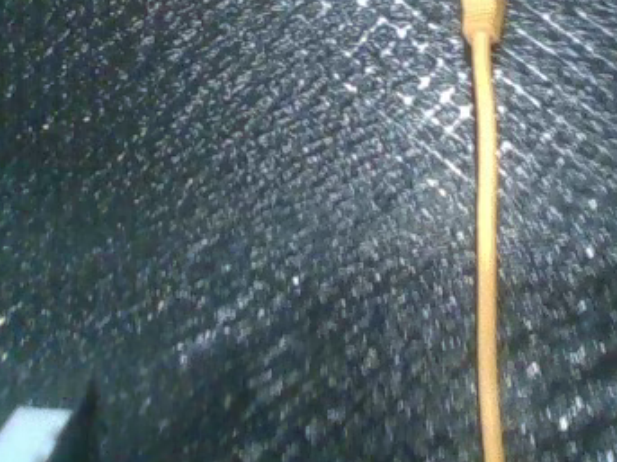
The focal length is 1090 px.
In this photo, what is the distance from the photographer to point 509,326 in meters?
0.36

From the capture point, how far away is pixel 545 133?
36.8cm

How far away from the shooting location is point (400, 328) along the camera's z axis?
1.183 feet

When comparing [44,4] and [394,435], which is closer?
[394,435]

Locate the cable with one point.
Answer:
(486, 329)

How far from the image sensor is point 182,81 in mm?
386

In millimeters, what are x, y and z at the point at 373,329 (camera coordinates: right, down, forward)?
(21, 32, 362)

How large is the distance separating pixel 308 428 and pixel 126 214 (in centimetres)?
9.5

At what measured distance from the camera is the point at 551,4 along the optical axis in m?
0.38

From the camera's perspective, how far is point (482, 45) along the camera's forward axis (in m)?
0.37

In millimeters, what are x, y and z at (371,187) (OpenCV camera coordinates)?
(21, -15, 371)

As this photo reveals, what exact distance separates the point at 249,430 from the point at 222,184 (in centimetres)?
8.2

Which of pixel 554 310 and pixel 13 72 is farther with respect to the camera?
pixel 13 72

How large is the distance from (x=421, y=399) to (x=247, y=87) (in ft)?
0.40

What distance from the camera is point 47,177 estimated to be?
1.266 feet

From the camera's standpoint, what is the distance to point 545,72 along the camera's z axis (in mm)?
372

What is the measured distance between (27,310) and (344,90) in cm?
12.8
